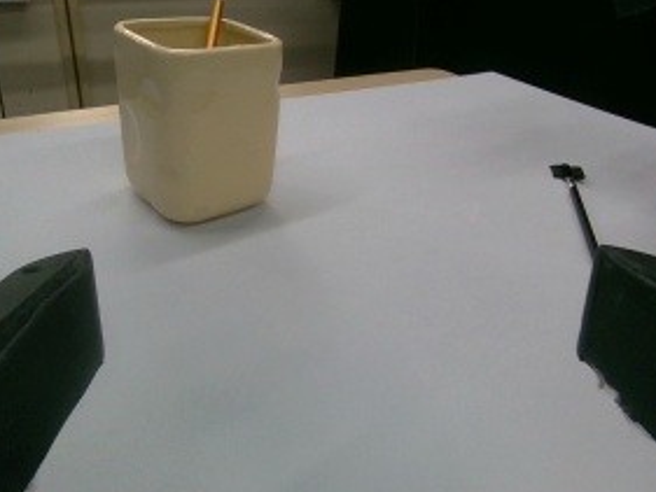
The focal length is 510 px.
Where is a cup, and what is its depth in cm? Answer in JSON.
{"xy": [197, 117], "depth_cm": 28.1}
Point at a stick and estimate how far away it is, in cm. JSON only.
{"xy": [215, 12], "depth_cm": 33.6}
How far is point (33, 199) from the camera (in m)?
0.336
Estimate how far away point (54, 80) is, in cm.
139.6
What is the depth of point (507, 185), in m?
0.414
